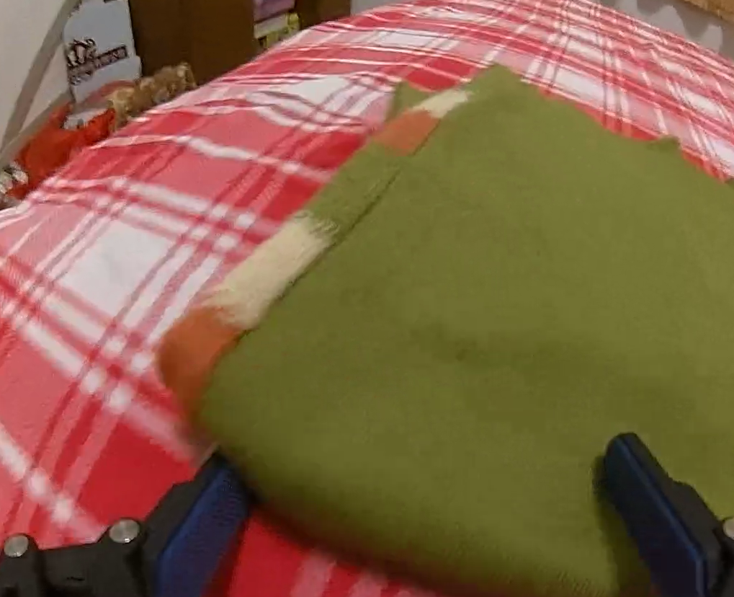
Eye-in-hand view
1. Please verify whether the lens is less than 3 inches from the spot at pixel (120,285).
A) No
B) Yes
A
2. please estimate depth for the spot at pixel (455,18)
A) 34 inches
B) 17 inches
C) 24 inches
B
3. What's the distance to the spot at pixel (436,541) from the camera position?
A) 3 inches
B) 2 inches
A
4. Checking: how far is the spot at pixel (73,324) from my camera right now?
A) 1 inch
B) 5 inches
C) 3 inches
B
